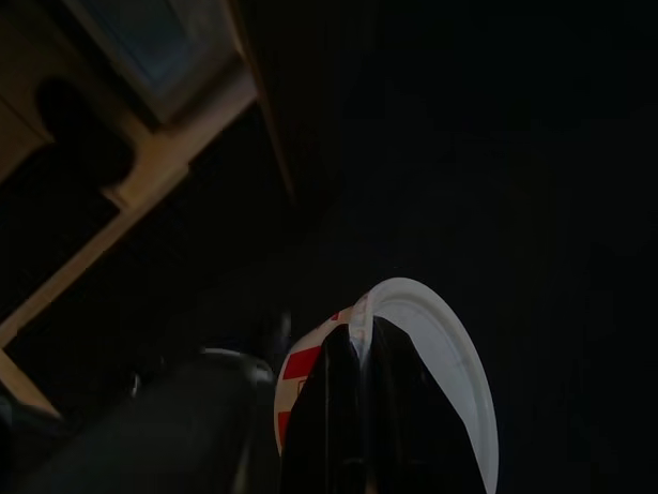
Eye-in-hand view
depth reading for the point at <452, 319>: 16 centimetres
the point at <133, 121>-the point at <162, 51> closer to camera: the point at <162, 51>
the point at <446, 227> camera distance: 54 centimetres
